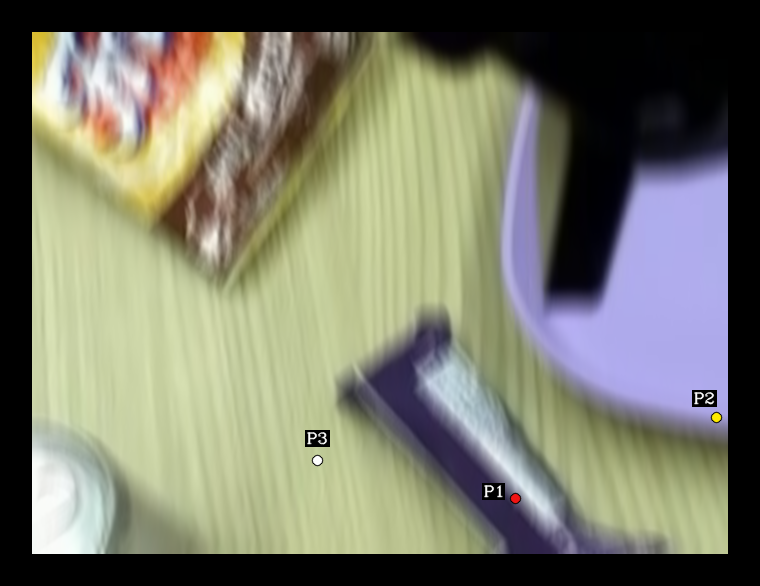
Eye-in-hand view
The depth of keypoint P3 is 47.4 centimeters.
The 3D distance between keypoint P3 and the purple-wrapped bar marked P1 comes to 7.9 centimeters.
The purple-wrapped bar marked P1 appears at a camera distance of 43.3 centimeters.
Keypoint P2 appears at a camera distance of 43.7 centimeters.
